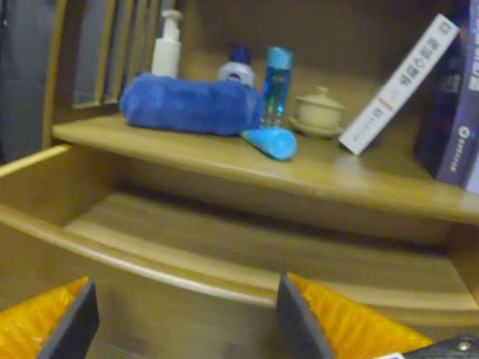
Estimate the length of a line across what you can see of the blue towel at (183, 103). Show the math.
True span ≈ 16.7 cm
Edges: (120, 98), (260, 111)
Apparent span = √((260 - 120)² + (111 - 98)²) = 141 px
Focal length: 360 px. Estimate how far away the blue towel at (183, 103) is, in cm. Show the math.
Distance from the camera = focal length × true span / apparent span = 360 × 16.7 / 141 = 42.6 cm
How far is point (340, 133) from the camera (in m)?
0.517
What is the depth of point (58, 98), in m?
0.360
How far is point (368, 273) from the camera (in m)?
0.344
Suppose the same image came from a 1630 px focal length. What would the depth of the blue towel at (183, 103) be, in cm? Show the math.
Distance from the camera = focal length × true span / apparent span = 1630 × 16.7 / 141 = 193.1 cm
